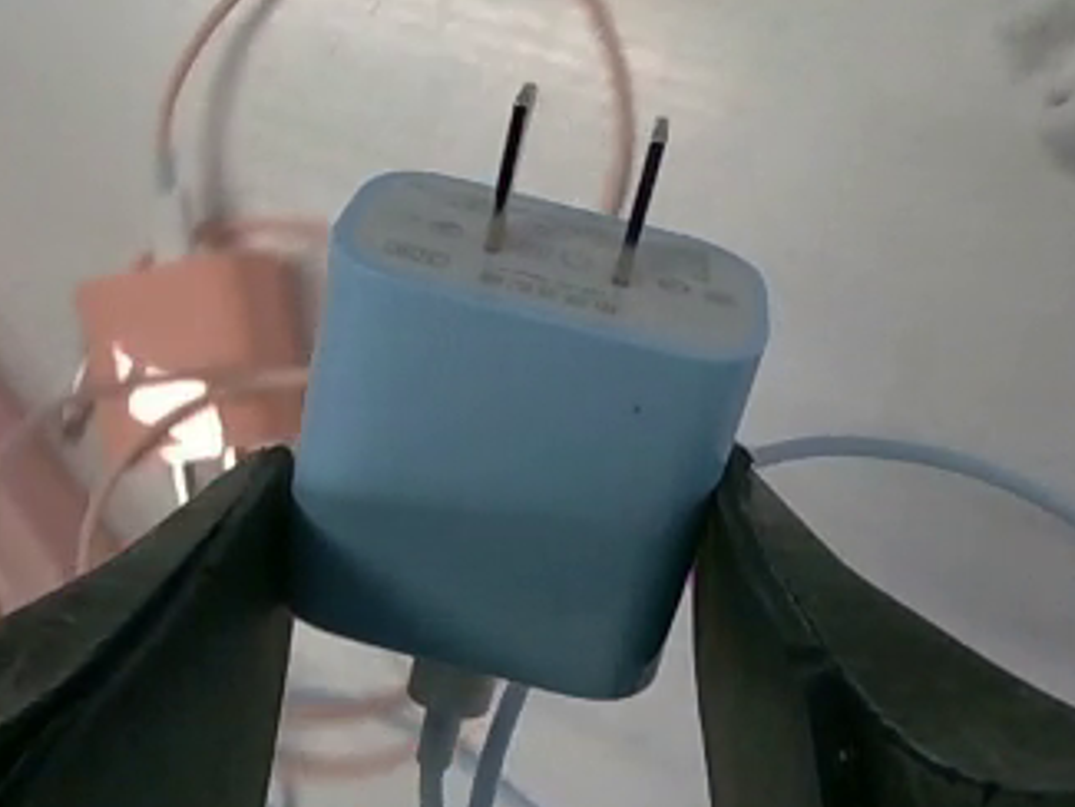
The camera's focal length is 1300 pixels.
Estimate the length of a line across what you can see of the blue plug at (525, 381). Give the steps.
Real span: about 4.7 cm
Edge pixels: (455, 663), (568, 210)
Span in the image = sqrt((568 - 455)^2 + (663 - 210)^2) = 467 px
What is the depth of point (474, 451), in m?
0.121
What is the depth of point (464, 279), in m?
0.119
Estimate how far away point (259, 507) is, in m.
0.125
